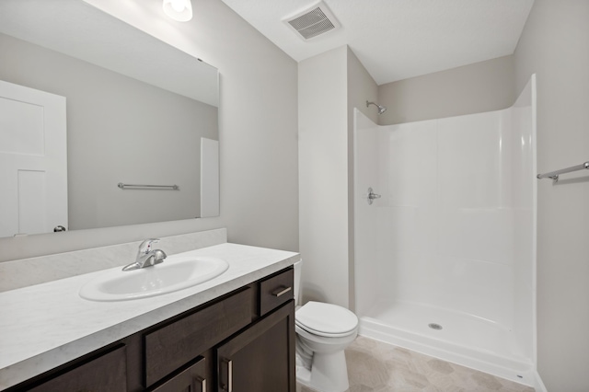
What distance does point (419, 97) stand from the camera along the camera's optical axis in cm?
271

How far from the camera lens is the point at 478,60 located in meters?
2.39

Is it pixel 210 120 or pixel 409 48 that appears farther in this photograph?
pixel 409 48

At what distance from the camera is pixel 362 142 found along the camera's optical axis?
2340mm

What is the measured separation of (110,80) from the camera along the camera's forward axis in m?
1.11

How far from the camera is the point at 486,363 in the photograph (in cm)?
175

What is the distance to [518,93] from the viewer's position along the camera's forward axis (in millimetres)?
2105

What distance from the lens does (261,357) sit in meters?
1.03

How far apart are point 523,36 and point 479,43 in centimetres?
27

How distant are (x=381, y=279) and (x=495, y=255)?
105 cm

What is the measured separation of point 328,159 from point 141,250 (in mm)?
1522

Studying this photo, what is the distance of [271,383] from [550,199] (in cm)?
172

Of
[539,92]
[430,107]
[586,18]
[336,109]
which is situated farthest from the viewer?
[430,107]

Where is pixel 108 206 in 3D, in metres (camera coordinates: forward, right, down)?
(1.09, -0.78, 0.04)

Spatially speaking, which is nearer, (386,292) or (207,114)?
(207,114)

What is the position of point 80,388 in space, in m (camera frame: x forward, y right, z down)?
(0.54, -0.45, 0.40)

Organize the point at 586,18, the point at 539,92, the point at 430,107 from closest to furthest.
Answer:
the point at 586,18 < the point at 539,92 < the point at 430,107

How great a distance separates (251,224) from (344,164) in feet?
2.91

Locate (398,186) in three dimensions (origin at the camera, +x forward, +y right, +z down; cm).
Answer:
(277, 111, -10)

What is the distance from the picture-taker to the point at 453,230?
2.51m

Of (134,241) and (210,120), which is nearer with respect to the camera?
(134,241)

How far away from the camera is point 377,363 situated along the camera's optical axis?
6.10 feet

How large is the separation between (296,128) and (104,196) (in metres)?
1.60
